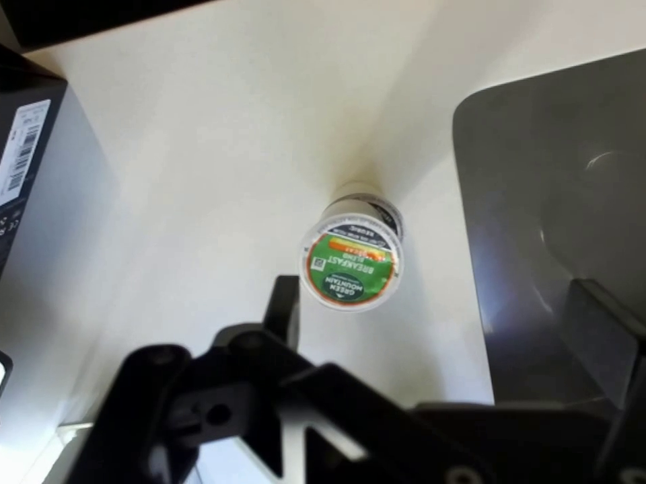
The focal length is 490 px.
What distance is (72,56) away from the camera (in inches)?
11.19

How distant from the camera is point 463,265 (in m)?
0.321

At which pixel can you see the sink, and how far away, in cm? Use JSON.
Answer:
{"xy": [510, 168], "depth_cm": 29.8}

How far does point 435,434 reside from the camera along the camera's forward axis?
0.252 feet

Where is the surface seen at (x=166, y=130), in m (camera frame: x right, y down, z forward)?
(-0.093, -0.066, 0.297)

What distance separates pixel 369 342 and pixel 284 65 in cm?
19.1

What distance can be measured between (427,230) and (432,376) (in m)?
0.115

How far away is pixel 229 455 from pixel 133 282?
0.524 ft

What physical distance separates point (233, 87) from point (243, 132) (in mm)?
26

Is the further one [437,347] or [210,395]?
[437,347]

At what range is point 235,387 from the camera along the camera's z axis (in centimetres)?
11.3

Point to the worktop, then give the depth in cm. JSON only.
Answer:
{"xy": [207, 168], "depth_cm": 30.5}

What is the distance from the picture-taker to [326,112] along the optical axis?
11.34 inches

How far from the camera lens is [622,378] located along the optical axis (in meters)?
0.126

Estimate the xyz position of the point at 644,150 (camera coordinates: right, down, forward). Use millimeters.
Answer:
(195, -55, 293)

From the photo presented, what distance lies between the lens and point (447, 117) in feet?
0.939

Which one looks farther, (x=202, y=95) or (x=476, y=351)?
(x=476, y=351)

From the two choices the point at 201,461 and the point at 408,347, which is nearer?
the point at 408,347

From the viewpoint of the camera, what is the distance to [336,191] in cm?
30.5
